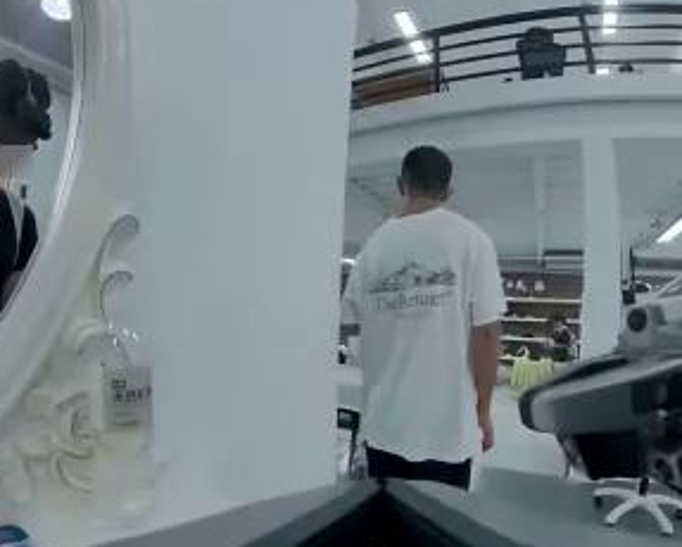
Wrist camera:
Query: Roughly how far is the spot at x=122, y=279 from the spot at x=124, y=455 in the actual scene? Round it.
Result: 19cm
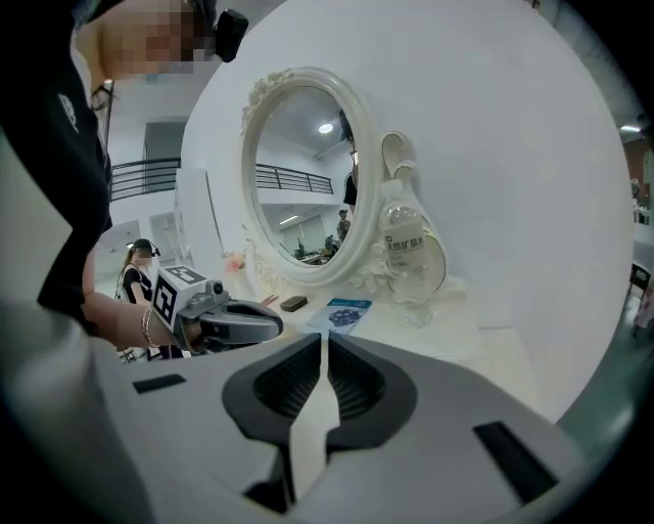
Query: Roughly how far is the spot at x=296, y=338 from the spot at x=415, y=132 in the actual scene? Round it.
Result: 37cm
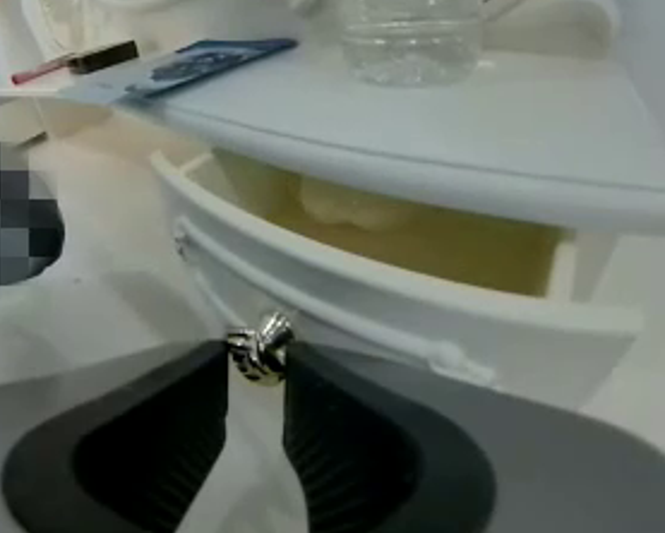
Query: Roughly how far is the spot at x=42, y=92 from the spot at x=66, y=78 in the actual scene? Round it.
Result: 3cm
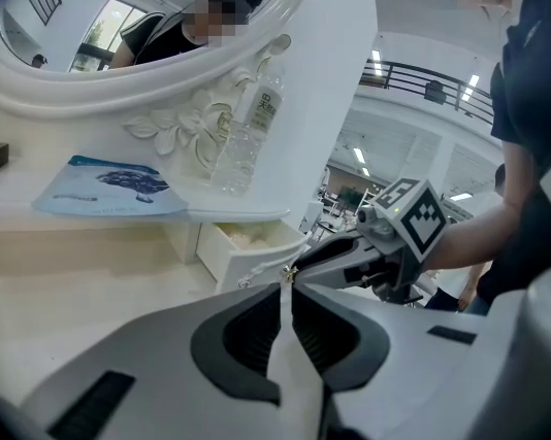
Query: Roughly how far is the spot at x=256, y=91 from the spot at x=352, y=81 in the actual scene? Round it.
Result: 73cm
